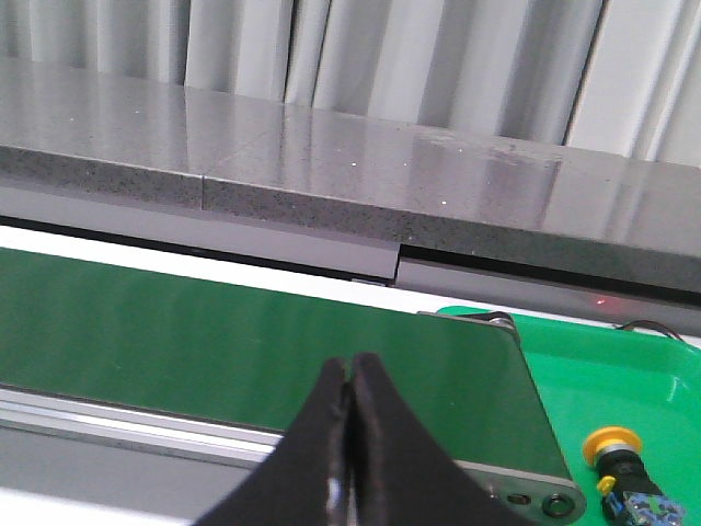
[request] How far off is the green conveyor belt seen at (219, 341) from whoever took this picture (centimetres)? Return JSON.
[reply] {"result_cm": 34.5}
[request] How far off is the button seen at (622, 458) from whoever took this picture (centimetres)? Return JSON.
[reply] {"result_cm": 34.7}
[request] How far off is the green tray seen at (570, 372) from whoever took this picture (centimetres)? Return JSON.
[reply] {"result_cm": 49.1}
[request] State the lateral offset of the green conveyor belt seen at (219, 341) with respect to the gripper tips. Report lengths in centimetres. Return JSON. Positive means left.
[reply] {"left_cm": 8.6}
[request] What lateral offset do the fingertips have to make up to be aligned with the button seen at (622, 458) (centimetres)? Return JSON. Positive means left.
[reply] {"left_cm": -17.2}
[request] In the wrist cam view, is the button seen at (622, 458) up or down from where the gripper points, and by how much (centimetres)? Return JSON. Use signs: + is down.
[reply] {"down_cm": 17.5}
